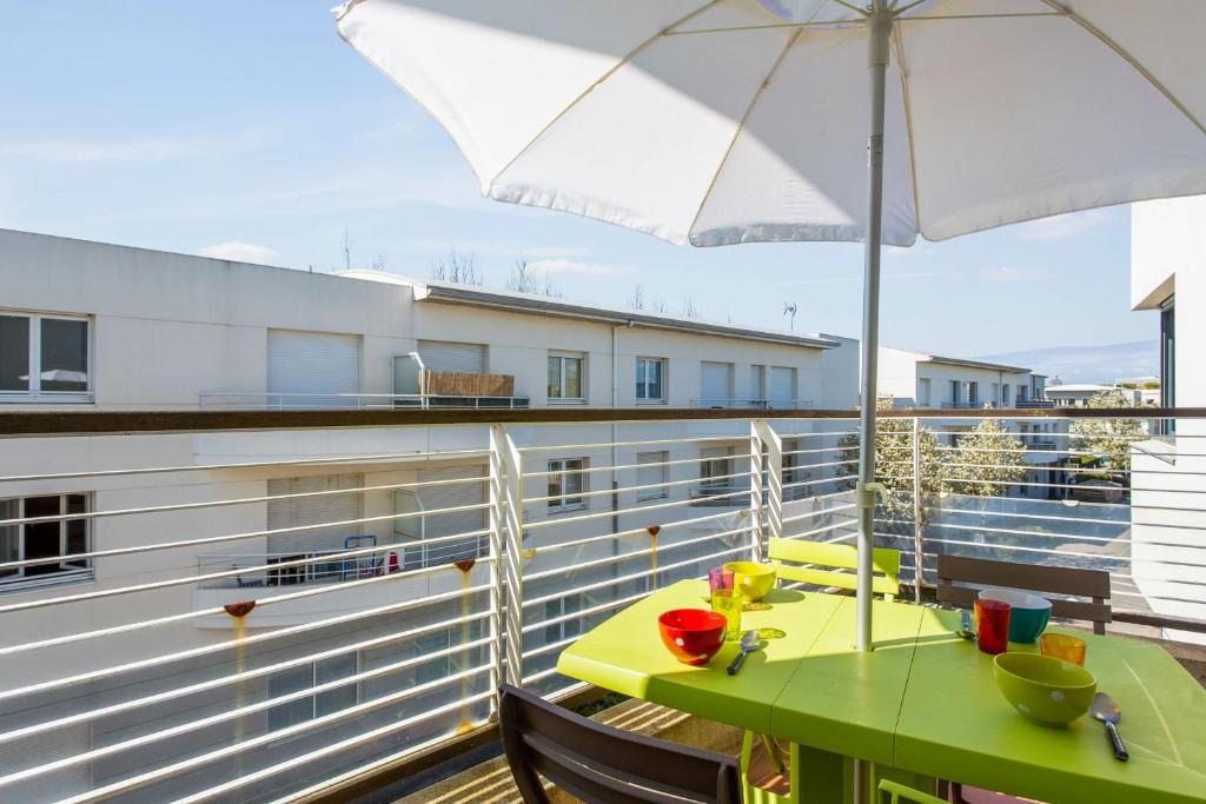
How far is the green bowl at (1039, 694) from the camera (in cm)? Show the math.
Edge pixels: (994, 665), (1096, 693)
Actual size across the view ≈ 18.2 cm
Apparent size = √((1096 − 994)² + (693 − 665)²) = 106 px
Focal length ≈ 680 px
Distance from the camera = focal length × actual size ÷ apparent size = 680 × 18.2 ÷ 106 = 116.8 cm
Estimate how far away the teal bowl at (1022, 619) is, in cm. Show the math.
Edge pixels: (979, 599), (1047, 599)
Actual size across the view ≈ 15.4 cm
Apparent size = 1047 − 979 = 68 px
Distance from the camera = focal length × actual size ÷ apparent size = 680 × 15.4 ÷ 68 = 154.0 cm
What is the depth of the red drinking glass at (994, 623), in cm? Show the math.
Edge pixels: (991, 599), (991, 655)
Actual size across the view ≈ 12.4 cm
Apparent size = 655 − 599 = 56 px
Distance from the camera = focal length × actual size ÷ apparent size = 680 × 12.4 ÷ 56 = 150.6 cm
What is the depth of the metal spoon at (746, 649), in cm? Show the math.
Edge pixels: (760, 635), (726, 670)
Actual size across the view ≈ 11.0 cm
Apparent size = √((760 − 726)² + (670 − 635)²) = 49 px
Distance from the camera = focal length × actual size ÷ apparent size = 680 × 11.0 ÷ 49 = 152.7 cm
